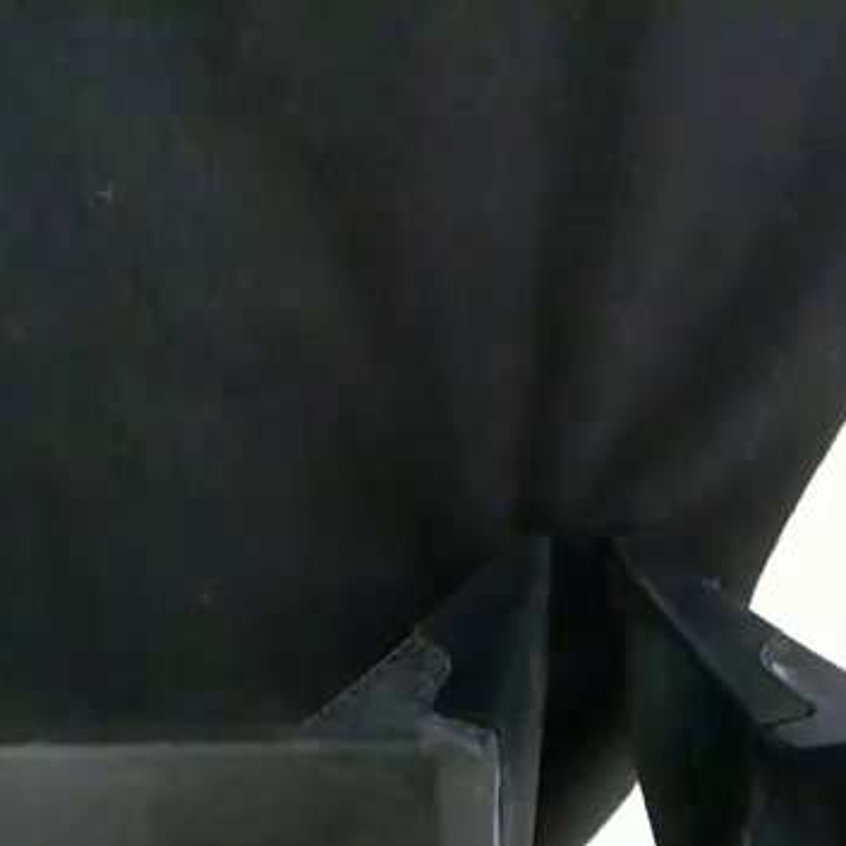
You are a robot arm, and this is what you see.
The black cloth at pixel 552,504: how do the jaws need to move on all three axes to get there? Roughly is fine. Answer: Left by 2 mm, up by 9 mm and forward by 4 mm
